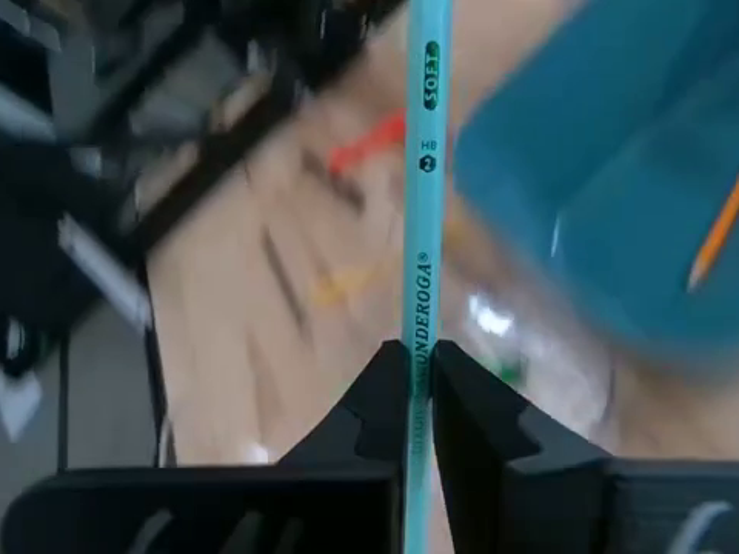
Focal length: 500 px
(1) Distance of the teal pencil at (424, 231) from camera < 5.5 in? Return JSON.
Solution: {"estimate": true}
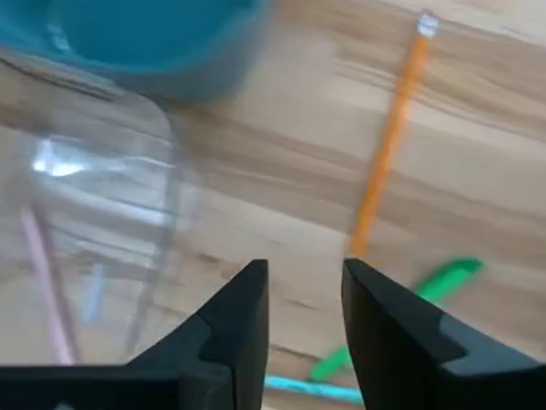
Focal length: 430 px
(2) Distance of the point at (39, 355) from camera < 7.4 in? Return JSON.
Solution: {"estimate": false}
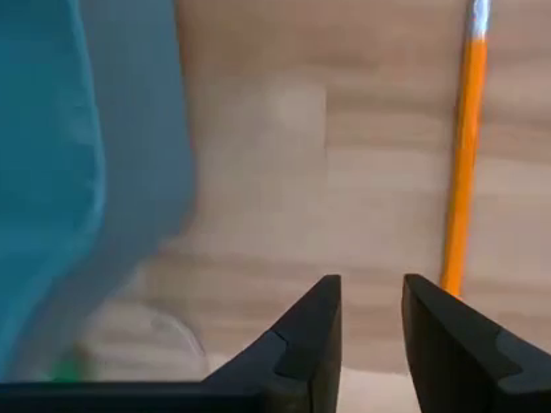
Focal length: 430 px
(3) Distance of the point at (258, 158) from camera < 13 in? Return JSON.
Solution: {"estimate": true}
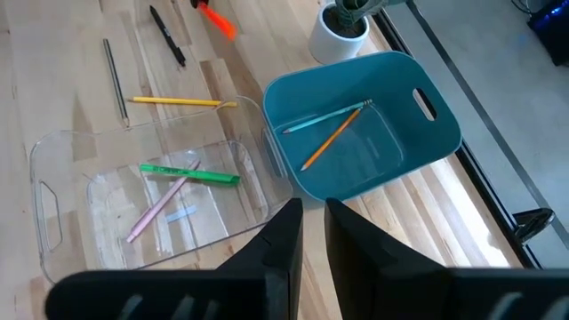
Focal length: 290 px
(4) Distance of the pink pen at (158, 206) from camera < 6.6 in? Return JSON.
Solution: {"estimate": false}
